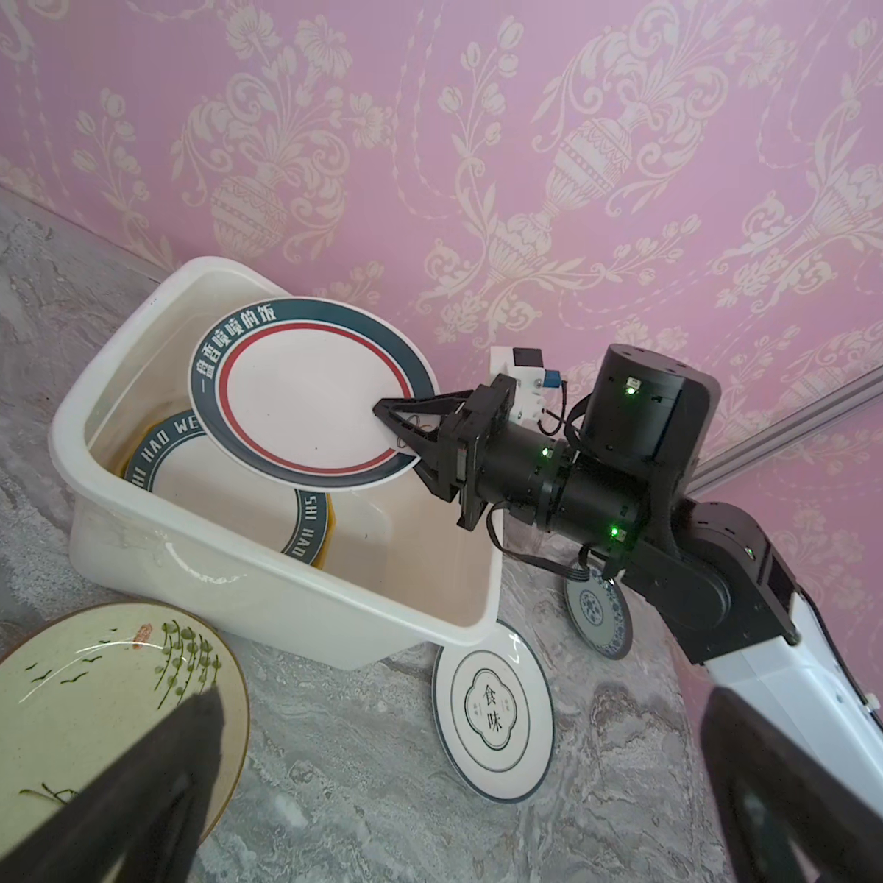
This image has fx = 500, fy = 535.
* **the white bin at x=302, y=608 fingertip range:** 31.6 cm
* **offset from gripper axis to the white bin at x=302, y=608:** left by 11.7 cm, then down by 19.2 cm
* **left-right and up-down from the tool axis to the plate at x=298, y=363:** left by 12.5 cm, then down by 4.2 cm
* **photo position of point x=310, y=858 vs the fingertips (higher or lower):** lower
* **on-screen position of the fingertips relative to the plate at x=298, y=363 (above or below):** below
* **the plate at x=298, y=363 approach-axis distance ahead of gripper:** 31.7 cm
